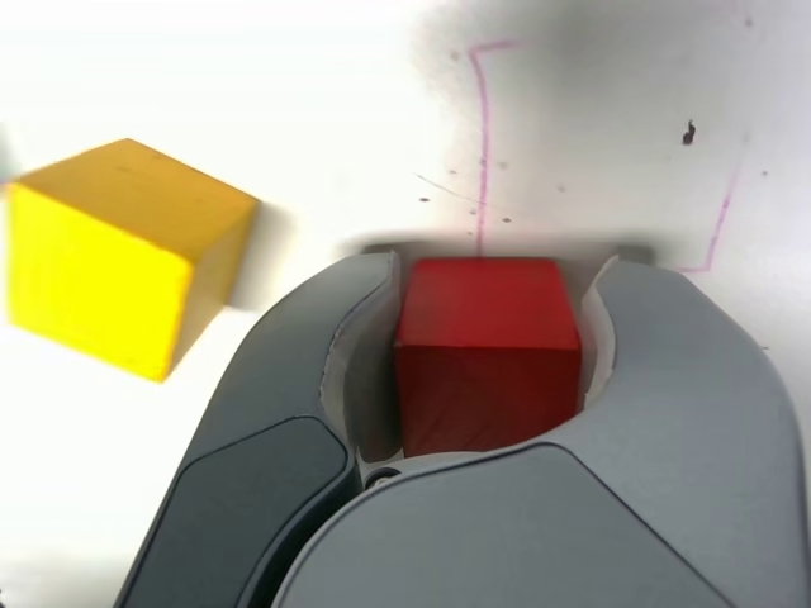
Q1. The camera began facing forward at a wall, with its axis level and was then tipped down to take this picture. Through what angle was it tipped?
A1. 58°

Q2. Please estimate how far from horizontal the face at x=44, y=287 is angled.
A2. 2°

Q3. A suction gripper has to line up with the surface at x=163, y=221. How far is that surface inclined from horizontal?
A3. 89°

